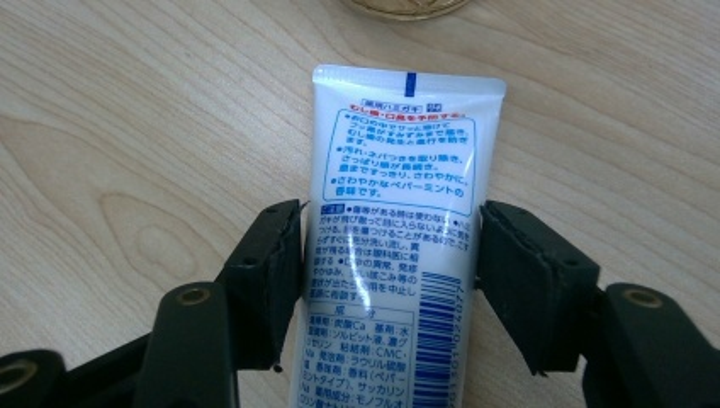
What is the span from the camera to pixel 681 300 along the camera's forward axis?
0.354ft

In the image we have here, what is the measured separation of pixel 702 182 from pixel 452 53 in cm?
8.8

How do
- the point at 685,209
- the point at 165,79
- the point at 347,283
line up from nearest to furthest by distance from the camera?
1. the point at 347,283
2. the point at 685,209
3. the point at 165,79

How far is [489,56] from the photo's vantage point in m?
0.13

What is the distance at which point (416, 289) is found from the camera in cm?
8.7

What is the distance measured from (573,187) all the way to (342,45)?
0.09 m

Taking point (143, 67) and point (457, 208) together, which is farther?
point (143, 67)

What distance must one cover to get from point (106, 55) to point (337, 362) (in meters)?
0.14

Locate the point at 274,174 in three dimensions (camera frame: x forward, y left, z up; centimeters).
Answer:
(12.5, 2.9, 1.0)

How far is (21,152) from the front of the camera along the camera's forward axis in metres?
0.13

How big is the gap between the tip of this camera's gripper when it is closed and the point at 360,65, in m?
0.06

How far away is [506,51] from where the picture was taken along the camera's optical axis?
12.6 cm

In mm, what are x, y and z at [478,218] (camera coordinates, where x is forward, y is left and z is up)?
(87, -28, -3)

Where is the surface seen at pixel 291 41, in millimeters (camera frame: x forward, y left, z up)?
(134, 25, 59)

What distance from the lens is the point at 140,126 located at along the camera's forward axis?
132 mm

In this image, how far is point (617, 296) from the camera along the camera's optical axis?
0.06 meters

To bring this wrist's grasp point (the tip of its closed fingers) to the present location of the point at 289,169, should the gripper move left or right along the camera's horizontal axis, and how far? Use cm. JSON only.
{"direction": "left", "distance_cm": 3.2}

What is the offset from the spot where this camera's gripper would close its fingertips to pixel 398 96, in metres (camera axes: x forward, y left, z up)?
(0.001, -0.003, 0.040)

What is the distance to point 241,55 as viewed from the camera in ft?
0.44

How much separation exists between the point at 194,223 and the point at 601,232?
0.13 metres

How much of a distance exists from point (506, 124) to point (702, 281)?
0.07 metres

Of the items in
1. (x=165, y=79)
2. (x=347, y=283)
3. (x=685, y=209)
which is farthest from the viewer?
(x=165, y=79)

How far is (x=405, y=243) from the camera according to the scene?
3.56 inches

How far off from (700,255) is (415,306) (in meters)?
0.09

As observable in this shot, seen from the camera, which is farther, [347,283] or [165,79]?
[165,79]

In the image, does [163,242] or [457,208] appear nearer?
[457,208]

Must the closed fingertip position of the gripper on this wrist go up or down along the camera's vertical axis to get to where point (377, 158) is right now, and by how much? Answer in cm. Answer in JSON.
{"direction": "up", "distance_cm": 1.9}
